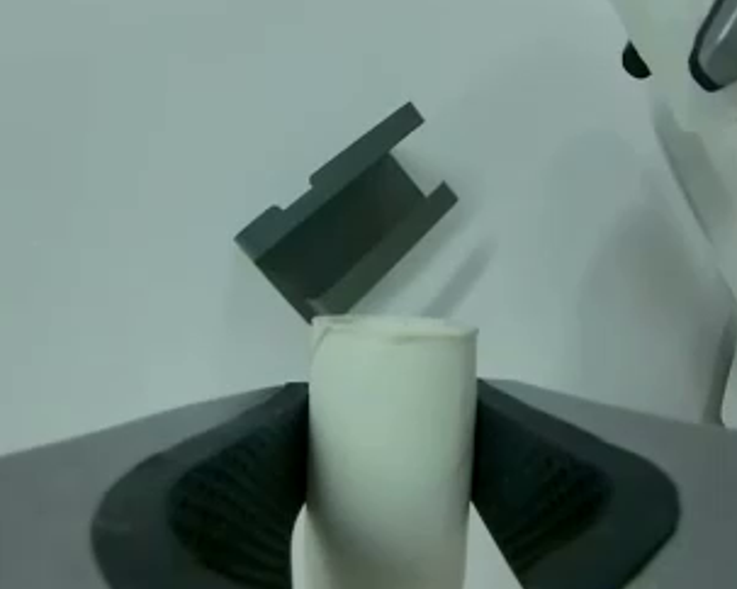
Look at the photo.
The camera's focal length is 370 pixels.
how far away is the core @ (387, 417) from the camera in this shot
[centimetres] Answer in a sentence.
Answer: In this image, the depth of the core @ (387, 417) is roughly 10.4 cm.
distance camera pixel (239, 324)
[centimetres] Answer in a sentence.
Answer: Measured from the camera, pixel (239, 324) is 32.4 cm away.
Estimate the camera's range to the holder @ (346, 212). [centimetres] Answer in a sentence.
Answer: The holder @ (346, 212) is at a depth of 34.1 cm.
